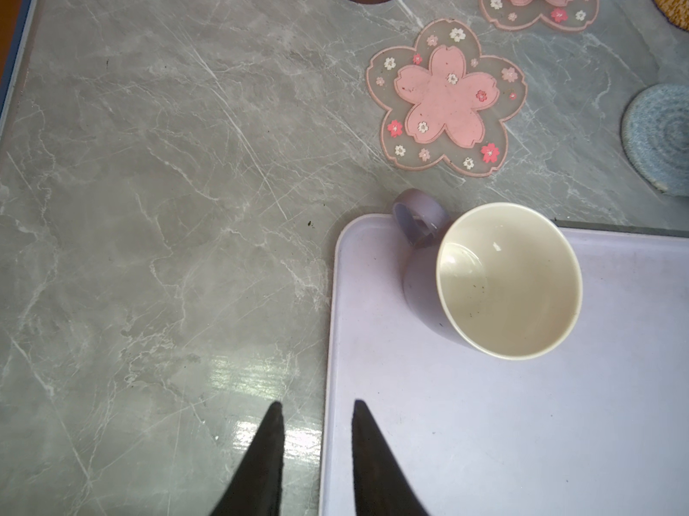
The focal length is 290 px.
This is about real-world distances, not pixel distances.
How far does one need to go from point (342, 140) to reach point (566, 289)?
0.667 feet

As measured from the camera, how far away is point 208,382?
9.47 inches

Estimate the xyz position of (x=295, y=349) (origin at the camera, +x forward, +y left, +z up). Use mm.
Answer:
(250, 44, -75)

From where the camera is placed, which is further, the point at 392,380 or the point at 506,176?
the point at 506,176

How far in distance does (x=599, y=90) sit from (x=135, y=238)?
464 millimetres

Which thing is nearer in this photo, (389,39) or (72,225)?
(72,225)

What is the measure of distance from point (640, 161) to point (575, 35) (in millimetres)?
134

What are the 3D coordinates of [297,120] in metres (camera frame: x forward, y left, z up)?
(0.275, 0.047, 0.124)

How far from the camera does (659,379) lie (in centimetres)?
27.5

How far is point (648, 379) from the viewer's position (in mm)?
274

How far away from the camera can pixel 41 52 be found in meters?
0.259

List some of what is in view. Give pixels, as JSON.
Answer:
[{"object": "blue coaster", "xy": [681, 141]}]

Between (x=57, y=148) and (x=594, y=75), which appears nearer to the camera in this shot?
(x=57, y=148)

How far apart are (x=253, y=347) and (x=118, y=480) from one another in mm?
148

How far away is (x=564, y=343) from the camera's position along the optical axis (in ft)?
0.888

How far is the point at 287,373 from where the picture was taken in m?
0.248

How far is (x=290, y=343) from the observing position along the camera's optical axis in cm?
25.1

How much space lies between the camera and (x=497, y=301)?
0.249 metres
